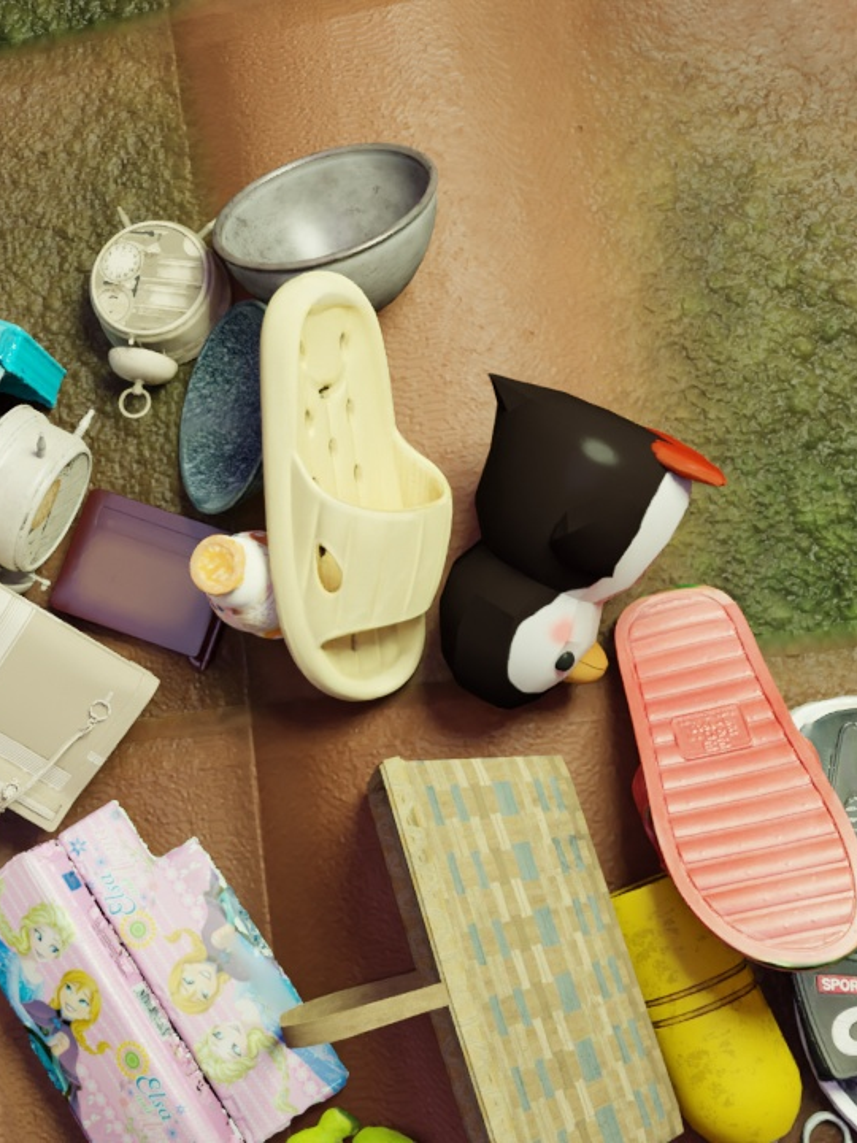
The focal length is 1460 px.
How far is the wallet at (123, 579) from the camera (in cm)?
95.8
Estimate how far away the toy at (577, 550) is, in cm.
85.2
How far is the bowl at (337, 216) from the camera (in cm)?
92.3
